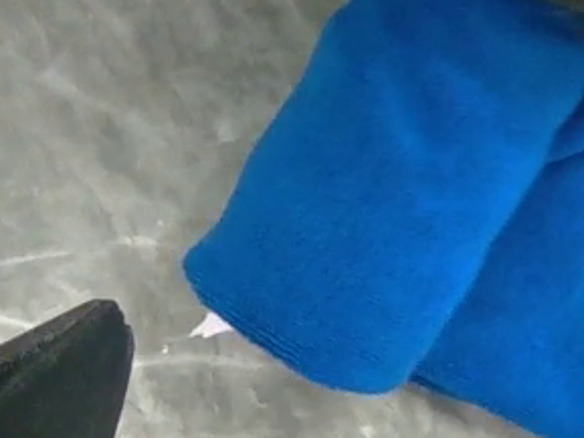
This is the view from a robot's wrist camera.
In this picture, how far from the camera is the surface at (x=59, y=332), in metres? 0.131 m
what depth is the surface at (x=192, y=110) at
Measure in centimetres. 27.3 cm
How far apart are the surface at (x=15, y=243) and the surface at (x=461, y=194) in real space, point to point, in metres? 0.135 m
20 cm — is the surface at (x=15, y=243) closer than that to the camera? No
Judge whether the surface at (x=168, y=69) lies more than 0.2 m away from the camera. Yes
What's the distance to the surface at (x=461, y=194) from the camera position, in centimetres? 20.4 cm
